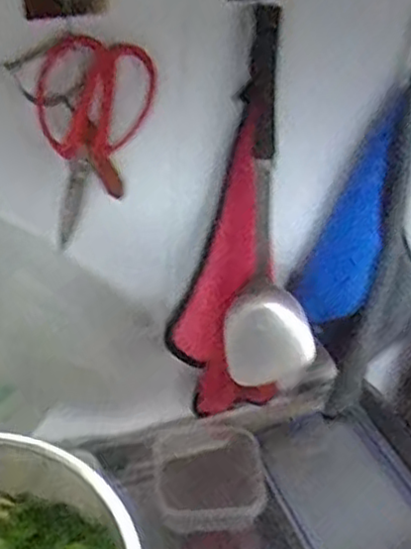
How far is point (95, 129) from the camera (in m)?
0.563
